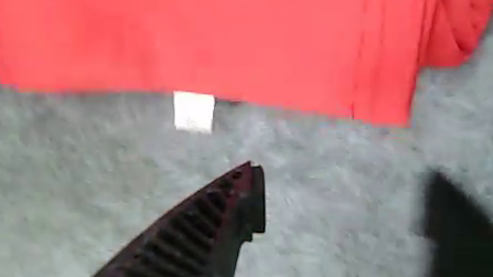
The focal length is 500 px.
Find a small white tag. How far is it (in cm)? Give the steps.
Location: (194, 108)
Edges: (175, 110), (213, 114)
Span in pixels = sqrt((213 - 175)**2 + (114 - 110)**2) = 38 px
Actual span ~ 1.5 cm
Distance = focal length * actual span / span in pixels = 500 * 1.5 / 38 = 19.7 cm
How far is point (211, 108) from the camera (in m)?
0.201
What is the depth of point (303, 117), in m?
0.202
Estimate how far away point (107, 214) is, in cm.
22.7
